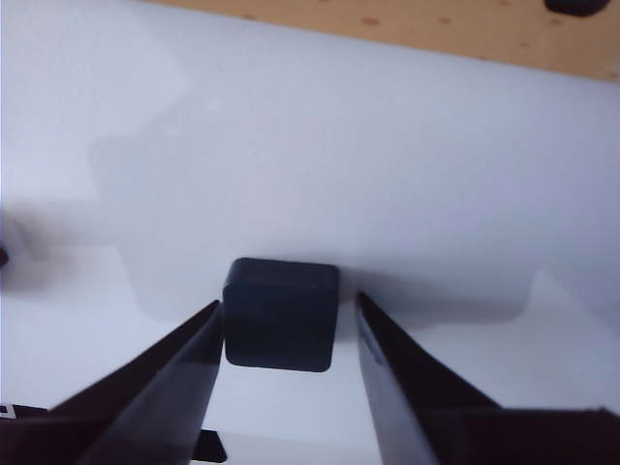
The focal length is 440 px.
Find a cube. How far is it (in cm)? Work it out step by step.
Pixel: (281, 312)
Edge pixels: (223, 310), (336, 319)
Apparent span = √((336 - 223)² + (319 - 310)²) = 113 px
Physical span ≈ 3.0 cm
Depth = focal length · physical span / apparent span = 440 · 3.0 / 113 = 11.7 cm
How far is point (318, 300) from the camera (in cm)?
11.2
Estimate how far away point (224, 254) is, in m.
0.122
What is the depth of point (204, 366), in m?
0.103
